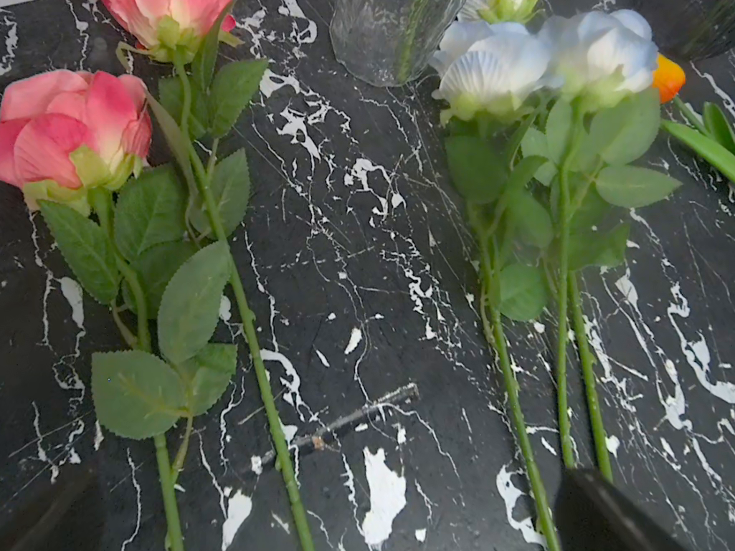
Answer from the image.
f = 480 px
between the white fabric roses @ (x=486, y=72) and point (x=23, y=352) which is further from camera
white fabric roses @ (x=486, y=72)
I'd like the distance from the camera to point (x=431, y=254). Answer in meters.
0.310
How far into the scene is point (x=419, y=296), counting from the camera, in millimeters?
299
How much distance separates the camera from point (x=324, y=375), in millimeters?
269
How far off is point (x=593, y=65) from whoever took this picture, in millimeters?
327
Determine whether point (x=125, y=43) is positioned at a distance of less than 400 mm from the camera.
yes
